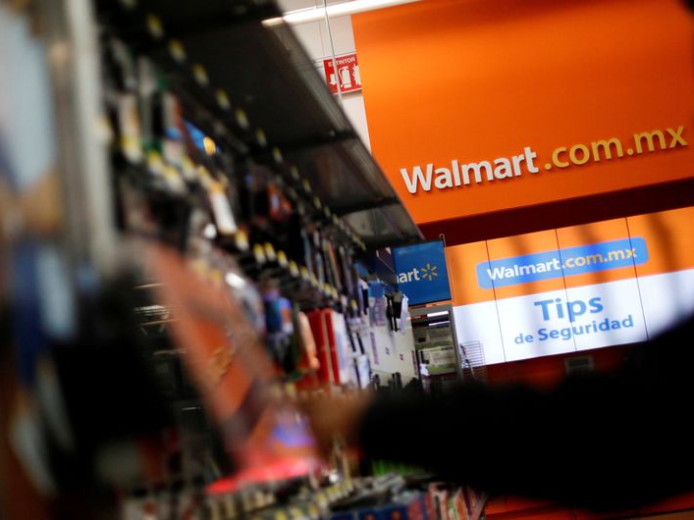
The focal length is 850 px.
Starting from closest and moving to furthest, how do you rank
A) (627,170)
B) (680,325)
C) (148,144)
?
(680,325)
(148,144)
(627,170)

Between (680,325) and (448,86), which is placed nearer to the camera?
(680,325)

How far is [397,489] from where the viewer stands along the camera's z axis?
11.1ft

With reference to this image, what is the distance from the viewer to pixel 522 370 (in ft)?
31.1

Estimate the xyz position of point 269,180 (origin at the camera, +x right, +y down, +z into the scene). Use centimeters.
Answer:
(-27, -28, 299)

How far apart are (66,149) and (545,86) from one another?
753cm

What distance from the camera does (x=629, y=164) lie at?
8127 mm

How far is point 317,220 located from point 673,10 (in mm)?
5779

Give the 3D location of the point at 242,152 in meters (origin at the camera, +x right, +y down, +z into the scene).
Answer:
(-0.38, -0.39, 3.05)

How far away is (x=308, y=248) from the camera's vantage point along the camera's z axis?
3270 millimetres

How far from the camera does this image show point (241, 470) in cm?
139

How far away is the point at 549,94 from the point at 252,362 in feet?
24.3

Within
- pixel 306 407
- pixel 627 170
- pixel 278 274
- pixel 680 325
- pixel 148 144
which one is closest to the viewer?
pixel 680 325

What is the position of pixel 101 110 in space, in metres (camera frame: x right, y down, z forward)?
(-0.47, -0.29, 1.63)

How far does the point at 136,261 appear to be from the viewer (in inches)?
57.8

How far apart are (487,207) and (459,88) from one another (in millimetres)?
1218

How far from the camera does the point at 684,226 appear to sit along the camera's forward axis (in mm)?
8864

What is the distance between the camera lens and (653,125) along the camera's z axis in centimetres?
813

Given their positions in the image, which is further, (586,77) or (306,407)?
(586,77)

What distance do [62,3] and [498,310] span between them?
26.8 feet

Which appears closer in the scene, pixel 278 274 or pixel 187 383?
pixel 187 383

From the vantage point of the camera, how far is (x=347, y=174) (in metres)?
3.89

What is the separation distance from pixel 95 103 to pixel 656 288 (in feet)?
27.6
